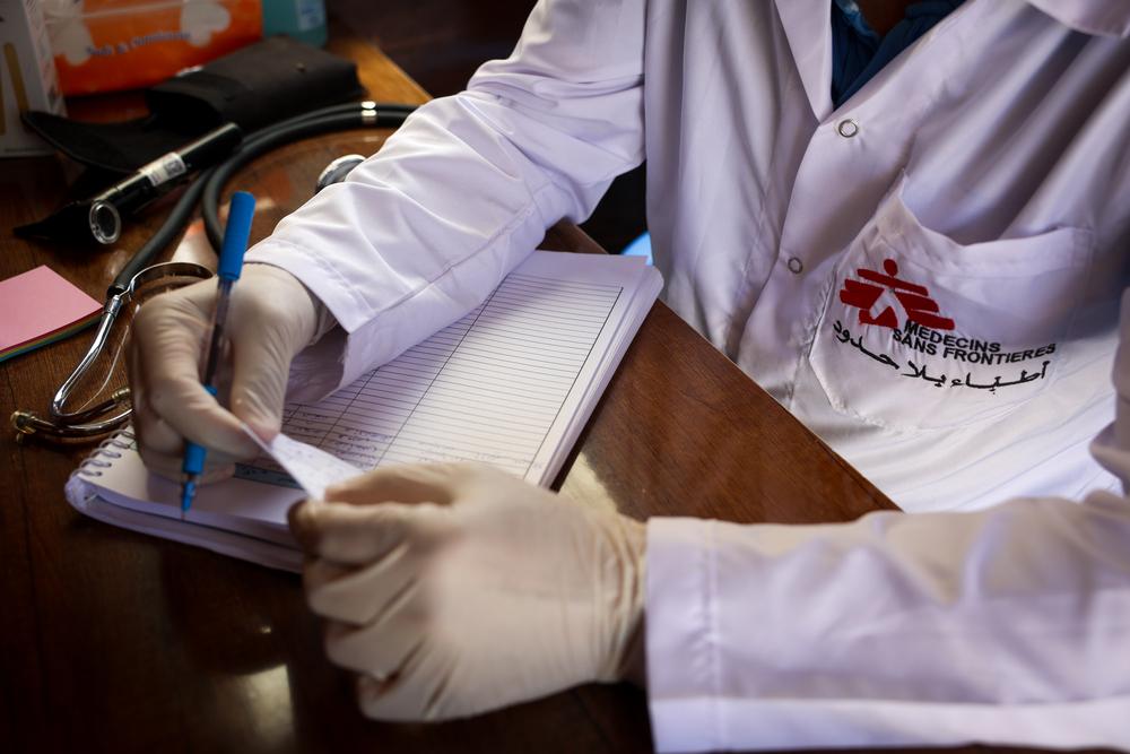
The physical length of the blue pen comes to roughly 14.1 centimeters.
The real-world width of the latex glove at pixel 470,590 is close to 9.2 centimeters.
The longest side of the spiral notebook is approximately 26.9 centimeters.
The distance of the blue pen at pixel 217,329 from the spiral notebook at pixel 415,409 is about 9.3 centimeters.
